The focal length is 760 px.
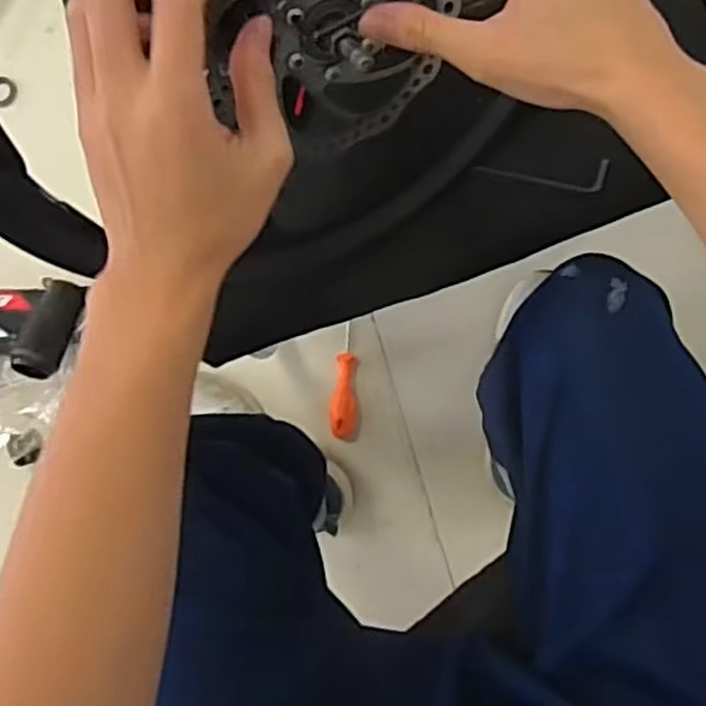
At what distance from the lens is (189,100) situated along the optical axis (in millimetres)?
295

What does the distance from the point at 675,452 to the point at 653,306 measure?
0.092 meters

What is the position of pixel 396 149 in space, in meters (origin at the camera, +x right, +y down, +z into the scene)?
(0.035, -0.159, 0.556)

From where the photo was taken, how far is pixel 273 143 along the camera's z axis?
0.329 meters

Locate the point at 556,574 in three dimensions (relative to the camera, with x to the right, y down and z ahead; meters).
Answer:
(0.123, 0.126, 0.464)

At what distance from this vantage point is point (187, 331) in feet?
1.096

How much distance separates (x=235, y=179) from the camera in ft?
1.060

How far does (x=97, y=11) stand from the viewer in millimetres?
281

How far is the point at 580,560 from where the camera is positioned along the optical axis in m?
0.453

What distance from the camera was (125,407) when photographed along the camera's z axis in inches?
12.52

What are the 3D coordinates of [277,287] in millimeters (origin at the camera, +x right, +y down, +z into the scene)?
(-55, -56, 581)

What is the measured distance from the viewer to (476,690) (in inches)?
19.09

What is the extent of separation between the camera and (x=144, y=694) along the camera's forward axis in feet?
1.075

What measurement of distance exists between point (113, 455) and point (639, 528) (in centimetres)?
29.4
